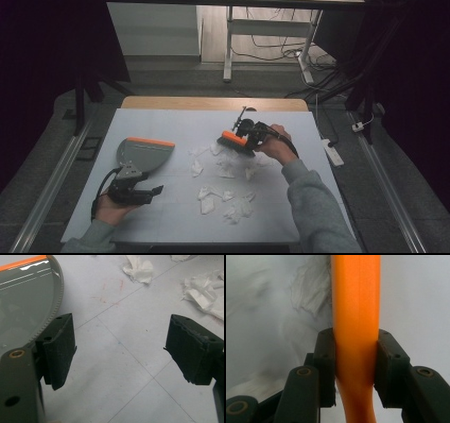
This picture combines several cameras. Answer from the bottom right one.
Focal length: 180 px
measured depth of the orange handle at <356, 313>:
8.6cm.
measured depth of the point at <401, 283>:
16.1cm.
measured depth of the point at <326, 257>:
14.6cm.
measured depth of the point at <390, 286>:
15.9cm.
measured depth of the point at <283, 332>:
14.6cm.
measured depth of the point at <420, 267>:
16.4cm.
